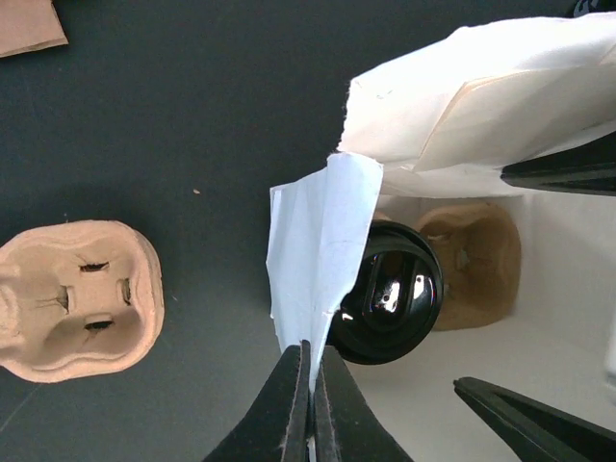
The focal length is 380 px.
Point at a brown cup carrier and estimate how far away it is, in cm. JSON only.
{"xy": [82, 310], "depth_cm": 29.3}
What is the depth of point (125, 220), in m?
0.317
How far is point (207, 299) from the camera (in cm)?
32.5
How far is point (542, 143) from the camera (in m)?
0.146
